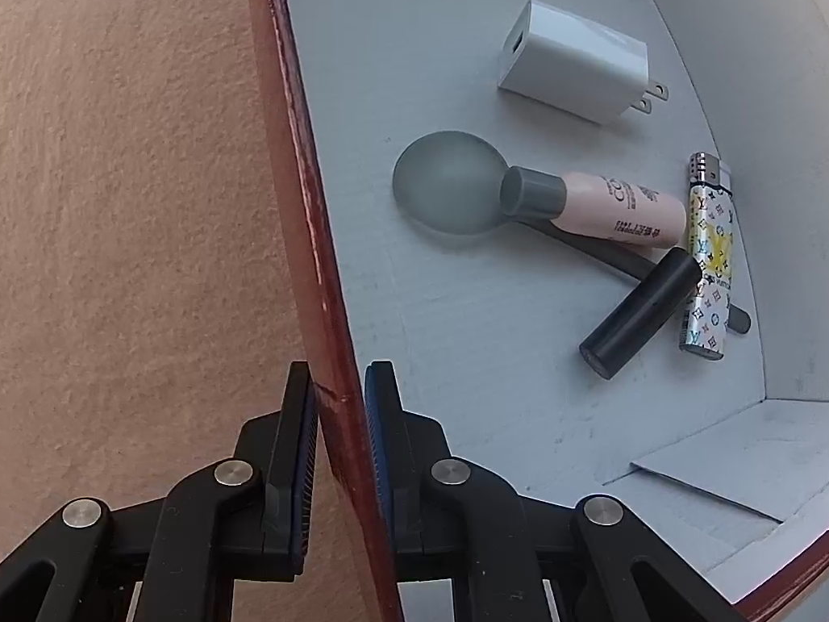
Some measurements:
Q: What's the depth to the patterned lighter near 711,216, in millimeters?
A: 154 millimeters
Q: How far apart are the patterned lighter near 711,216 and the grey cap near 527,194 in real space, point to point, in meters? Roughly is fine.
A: 0.09 meters
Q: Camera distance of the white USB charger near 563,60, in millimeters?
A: 144 millimeters
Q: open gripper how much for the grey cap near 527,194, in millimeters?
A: 15 millimeters
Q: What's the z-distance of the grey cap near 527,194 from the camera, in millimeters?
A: 143 millimeters
